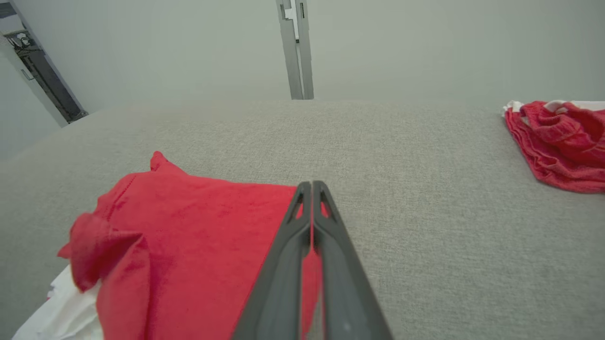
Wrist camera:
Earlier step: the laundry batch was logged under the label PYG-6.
Along the viewing direction, how far away is the spot at (277, 195) (cm)? Just the number. 19.5
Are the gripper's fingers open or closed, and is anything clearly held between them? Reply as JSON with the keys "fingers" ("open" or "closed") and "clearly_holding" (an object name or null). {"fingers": "closed", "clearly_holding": null}
Give me the range from the camera to the spot at (92, 105). Answer in cm. Just the number. 100.9
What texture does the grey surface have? Fine, speckled texture
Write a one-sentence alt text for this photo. A gripper points down over a grey surface with a red cloth in front of it and another bunched up at the right.
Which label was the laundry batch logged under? PYG-6
Could you estimate how far the spot at (63, 71) is from the camera (cm)? Just the number. 92.6
